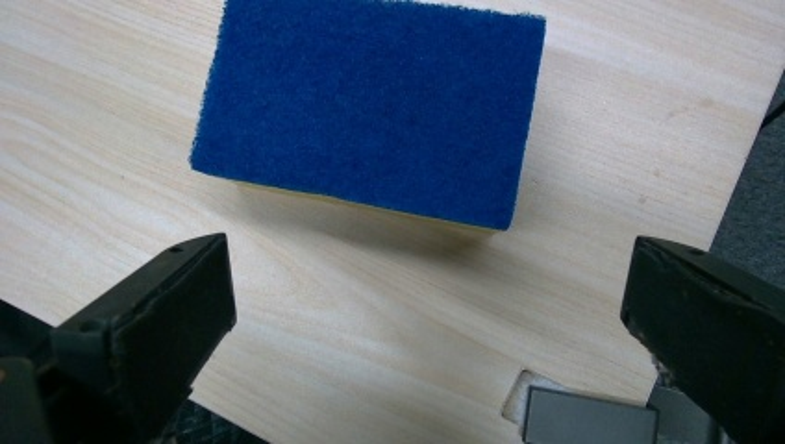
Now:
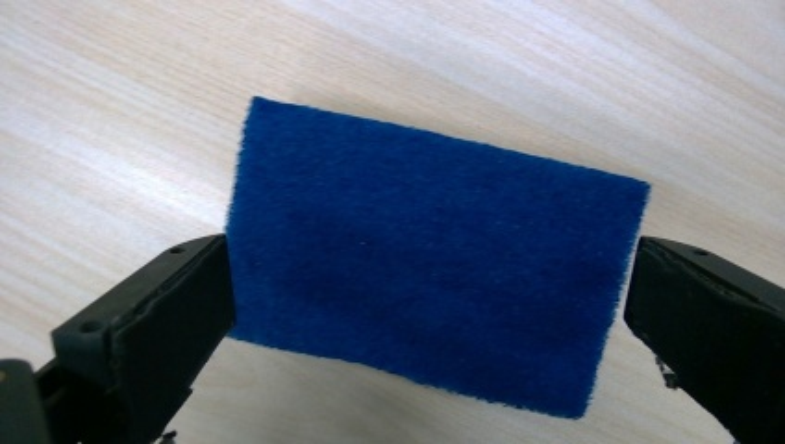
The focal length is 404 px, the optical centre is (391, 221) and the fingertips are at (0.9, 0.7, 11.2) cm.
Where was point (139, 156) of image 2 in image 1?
[153, 73]
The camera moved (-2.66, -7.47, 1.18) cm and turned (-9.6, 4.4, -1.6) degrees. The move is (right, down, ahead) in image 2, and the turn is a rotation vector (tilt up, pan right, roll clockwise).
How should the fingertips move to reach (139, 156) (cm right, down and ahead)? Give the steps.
Match in image 1: (153, 73)
Lens distortion: small
Without the rotation = (153, 73) rotated by (9.6, -4.4, 1.6) degrees = (92, -29)
Disparity in y = -29 - 156 = -185 px
Pixels from centre = -29 - 221 = -250 px
Depth = (focal length · move down - pixels from centre · move ahead) / disparity = (404 · (-7.47) - (-250) · 1.18) / (-185) = (-3017.88 - (-295)) / (-185) = -2722.88 / (-185) = 14.7 cm
Right of the camera = (x - centre x) · depth / focal length = (139 - 391) · 14.7 / 404 = -9.2 cm
Down from the camera = (y - centre y) · depth / focal length = (156 - 221) · 14.7 / 404 = -2.4 cm
From the fingertips = (right, down, depth) - fingertips = (-9.2, -2.4, 14.7) - (0.9, 0.7, 11.2) = (-10.1, -3.1, 3.5) cm
Would closing now pinch that exact spot? no
